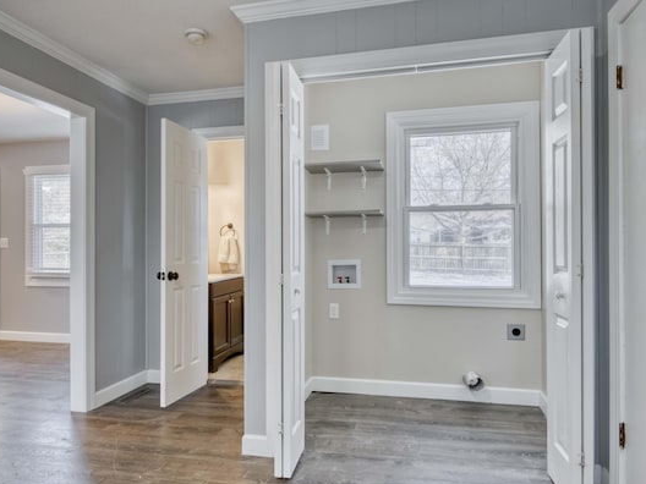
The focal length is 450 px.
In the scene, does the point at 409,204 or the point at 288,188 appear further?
the point at 409,204

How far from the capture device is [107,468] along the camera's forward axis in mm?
2406

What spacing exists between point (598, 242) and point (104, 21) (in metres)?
3.01

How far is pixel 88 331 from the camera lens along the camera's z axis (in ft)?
10.9

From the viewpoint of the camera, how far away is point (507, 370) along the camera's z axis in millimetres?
3439

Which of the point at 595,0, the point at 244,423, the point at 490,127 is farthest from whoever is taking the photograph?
the point at 490,127

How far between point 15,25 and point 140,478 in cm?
273

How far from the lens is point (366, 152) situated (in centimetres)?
367

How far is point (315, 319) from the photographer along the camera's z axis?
12.3ft

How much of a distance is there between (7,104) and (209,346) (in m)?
3.04

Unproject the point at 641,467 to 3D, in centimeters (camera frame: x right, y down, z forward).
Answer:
(128, 91, 182)

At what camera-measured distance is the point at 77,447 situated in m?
2.67

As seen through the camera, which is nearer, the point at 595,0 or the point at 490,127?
the point at 595,0

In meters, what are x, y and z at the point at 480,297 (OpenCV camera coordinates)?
(1.20, 0.43, 3.47)

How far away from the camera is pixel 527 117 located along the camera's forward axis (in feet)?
11.2

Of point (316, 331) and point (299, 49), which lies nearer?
point (299, 49)

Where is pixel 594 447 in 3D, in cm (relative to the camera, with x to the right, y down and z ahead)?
(123, 94, 206)

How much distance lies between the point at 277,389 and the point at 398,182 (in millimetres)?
1993

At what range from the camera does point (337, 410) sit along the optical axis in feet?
10.8

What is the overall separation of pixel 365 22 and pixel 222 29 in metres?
0.95

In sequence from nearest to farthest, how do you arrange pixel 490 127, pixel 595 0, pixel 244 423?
1. pixel 595 0
2. pixel 244 423
3. pixel 490 127

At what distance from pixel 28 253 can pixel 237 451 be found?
4.76 m

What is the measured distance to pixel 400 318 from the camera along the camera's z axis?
361cm
